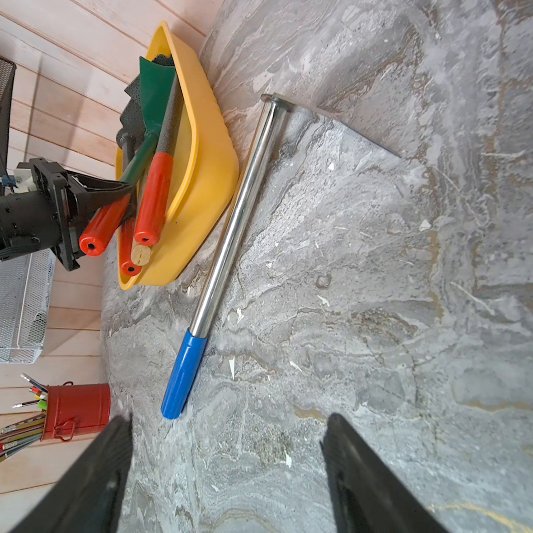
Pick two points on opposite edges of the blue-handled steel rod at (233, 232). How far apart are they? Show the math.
Actual size ≈ 35.5 cm
Edges: (173, 419), (278, 96)
Size in the image = sqrt((278 - 173)^2 + (419 - 96)^2) = 340 px
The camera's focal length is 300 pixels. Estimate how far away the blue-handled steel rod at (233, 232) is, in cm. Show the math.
Depth = focal length * actual size / size in the image = 300 * 35.5 / 340 = 31.3 cm
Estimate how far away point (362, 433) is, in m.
0.192
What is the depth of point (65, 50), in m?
0.539
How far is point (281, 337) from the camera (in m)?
0.262
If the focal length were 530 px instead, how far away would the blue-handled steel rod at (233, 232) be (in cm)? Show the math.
Depth = focal length * actual size / size in the image = 530 * 35.5 / 340 = 55.3 cm
